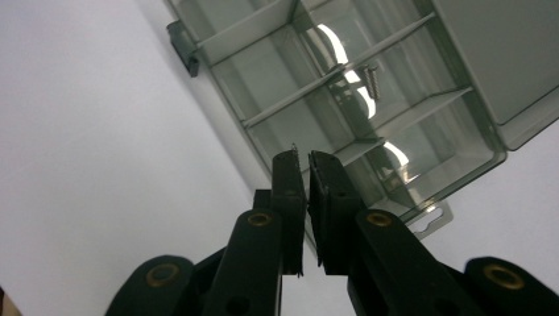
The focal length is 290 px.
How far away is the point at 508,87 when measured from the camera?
0.204m

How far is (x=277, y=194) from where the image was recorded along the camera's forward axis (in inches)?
2.99

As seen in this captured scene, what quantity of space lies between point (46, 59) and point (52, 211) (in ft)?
0.325

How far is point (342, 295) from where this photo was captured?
0.208 metres

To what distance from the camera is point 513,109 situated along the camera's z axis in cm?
20.4

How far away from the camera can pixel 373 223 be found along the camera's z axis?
0.070m

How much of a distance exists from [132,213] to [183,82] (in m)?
0.096

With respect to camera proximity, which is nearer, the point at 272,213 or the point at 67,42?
the point at 272,213

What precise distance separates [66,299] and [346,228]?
21.3 cm

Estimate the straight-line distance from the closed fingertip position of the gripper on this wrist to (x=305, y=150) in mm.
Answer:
90

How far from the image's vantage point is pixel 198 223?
0.197 metres

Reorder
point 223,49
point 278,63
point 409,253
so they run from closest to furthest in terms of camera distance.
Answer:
point 409,253 → point 223,49 → point 278,63

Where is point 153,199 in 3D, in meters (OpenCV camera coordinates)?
(-0.085, 0.028, 0.194)

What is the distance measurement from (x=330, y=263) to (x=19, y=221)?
0.215 metres

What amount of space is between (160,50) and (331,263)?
0.578 ft

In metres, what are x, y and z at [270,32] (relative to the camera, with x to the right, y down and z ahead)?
(-0.005, -0.084, 0.192)

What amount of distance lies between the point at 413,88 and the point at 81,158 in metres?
0.233

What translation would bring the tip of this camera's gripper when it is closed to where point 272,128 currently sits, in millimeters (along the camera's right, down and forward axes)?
(-13, -27, 85)

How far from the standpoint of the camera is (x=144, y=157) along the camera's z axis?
0.630 ft

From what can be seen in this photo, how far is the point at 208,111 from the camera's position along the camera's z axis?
0.194 m

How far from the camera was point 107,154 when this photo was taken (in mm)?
190

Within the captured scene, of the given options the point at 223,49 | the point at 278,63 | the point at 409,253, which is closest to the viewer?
the point at 409,253

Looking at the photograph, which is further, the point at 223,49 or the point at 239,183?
the point at 239,183

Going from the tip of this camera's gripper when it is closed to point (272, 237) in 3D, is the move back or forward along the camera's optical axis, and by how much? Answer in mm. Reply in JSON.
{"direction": "back", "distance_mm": 50}

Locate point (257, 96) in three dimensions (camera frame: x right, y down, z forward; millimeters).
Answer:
(-15, -42, 196)

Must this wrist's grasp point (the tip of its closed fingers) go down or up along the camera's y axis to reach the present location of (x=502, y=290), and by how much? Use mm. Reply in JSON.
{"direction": "down", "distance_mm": 17}
